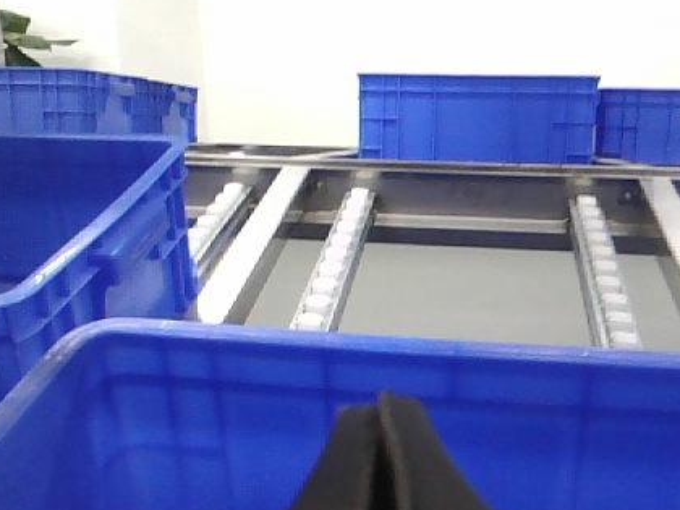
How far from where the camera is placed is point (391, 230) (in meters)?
1.027

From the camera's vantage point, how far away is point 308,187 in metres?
1.026

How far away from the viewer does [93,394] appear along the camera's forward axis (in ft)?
1.450

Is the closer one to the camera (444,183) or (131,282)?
(131,282)

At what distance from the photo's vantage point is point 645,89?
1.487 meters

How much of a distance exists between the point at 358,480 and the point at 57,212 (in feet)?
2.454

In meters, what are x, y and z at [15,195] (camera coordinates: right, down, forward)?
(-0.311, -0.058, 0.780)

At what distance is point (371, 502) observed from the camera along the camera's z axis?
88 mm

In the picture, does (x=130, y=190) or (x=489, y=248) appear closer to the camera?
(x=130, y=190)

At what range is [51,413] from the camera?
0.405m

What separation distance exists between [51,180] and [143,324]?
0.379 meters

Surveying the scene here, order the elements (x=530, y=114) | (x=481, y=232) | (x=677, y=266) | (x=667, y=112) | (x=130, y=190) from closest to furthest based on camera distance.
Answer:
(x=130, y=190) → (x=677, y=266) → (x=481, y=232) → (x=530, y=114) → (x=667, y=112)

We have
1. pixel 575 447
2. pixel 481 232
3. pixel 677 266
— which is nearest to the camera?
pixel 575 447

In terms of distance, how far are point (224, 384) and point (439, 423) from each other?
12.0 centimetres

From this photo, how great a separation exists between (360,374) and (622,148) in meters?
1.256

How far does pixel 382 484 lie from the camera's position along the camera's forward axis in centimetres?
9.3

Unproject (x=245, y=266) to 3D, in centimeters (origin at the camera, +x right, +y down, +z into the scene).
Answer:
(-9.5, 1.1, 79.8)

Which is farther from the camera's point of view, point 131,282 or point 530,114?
point 530,114

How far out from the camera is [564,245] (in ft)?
3.245

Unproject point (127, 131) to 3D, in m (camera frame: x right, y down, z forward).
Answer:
(-0.434, -0.251, 1.643)

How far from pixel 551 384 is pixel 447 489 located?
0.333 meters

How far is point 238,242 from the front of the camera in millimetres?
850

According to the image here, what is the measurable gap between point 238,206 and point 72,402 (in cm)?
58.8
